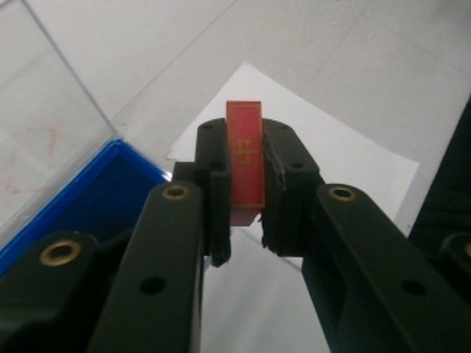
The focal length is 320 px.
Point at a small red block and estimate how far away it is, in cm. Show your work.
Location: (246, 162)
Endpoints: (243, 101), (247, 225)
Size in pixels = √((247 − 243)² + (225 − 101)²) = 124 px
True size ≈ 4.4 cm
Depth = focal length × true size / size in pixels = 320 × 4.4 / 124 = 11.4 cm
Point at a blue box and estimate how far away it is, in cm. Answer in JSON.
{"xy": [62, 221], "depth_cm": 17.1}
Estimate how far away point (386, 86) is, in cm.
24.8
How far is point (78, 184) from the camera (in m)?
0.18
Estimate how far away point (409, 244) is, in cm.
6.3
